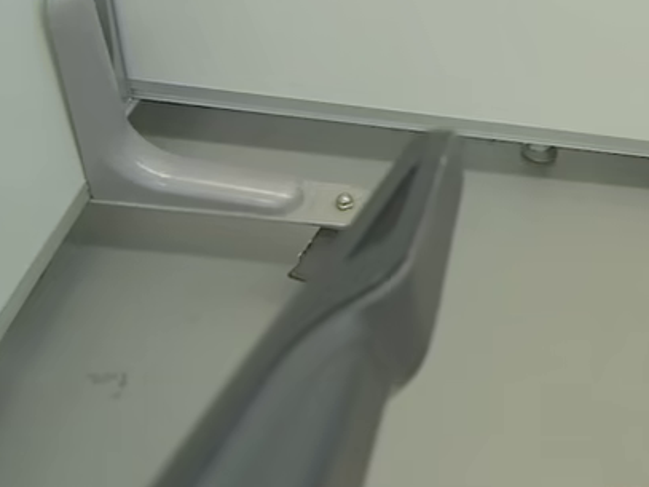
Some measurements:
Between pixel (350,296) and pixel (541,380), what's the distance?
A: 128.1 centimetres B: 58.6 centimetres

B

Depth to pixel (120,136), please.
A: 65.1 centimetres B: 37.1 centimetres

A

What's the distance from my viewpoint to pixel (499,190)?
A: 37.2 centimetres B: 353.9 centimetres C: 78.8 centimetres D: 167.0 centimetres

C

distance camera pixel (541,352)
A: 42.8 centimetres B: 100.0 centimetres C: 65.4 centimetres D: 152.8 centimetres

C

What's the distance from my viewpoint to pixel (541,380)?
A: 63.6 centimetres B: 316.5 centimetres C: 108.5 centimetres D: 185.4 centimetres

A

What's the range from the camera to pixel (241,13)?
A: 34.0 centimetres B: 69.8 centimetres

B

